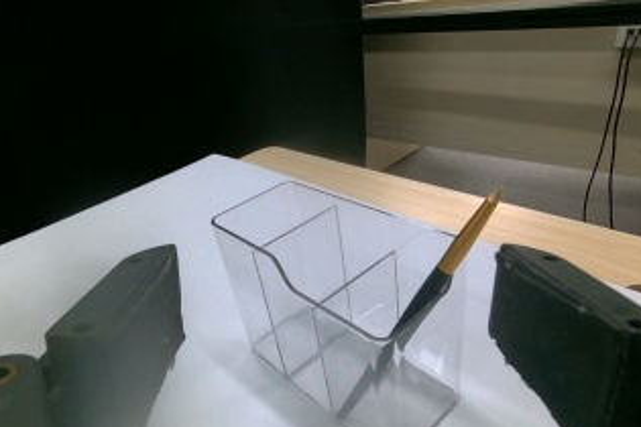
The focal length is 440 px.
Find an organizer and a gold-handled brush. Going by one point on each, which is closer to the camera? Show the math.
Organizer: at (330, 261), depth ≈ 26.6 cm
Gold-handled brush: at (438, 281), depth ≈ 18.3 cm
Comparison: 18.3 < 26.6
Answer: gold-handled brush
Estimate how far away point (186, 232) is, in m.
0.458
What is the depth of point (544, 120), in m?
1.298
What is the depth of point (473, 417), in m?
0.229
